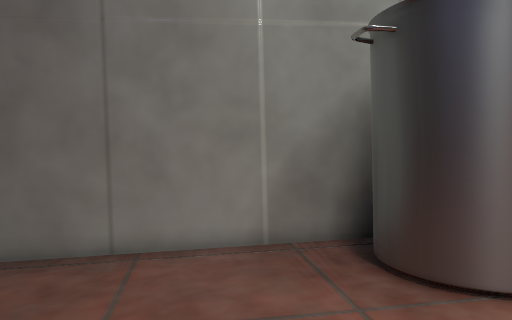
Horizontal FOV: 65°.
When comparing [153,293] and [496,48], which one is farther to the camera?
[153,293]

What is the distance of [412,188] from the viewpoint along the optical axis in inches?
22.63

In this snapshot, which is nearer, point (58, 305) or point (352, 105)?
point (58, 305)

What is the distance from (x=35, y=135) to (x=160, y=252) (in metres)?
0.319

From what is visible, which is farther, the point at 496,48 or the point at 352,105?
the point at 352,105

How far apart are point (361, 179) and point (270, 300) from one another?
1.343 feet

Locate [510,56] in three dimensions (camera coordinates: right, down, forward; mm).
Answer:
(309, -126, 492)

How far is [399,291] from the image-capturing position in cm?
54.5

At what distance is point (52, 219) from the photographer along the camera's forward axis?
759 millimetres

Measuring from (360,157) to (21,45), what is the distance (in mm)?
689

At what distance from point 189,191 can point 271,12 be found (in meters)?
0.393

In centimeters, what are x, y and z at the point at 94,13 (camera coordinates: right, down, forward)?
(-30.3, -27.5, 76.0)

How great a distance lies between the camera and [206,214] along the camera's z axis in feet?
2.636

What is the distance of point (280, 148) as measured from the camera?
2.700 feet

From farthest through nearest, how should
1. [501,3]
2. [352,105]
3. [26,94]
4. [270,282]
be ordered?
[352,105] > [26,94] > [270,282] > [501,3]

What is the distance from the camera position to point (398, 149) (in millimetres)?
595

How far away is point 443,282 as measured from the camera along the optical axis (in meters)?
0.544

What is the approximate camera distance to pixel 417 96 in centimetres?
56.2

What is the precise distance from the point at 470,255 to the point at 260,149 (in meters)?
0.423

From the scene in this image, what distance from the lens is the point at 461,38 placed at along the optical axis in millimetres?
517

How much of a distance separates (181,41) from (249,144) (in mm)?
240

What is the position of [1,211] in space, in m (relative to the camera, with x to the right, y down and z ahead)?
(-0.468, 0.095, 0.744)

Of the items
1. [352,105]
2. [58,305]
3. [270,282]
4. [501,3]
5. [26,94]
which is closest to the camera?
[501,3]
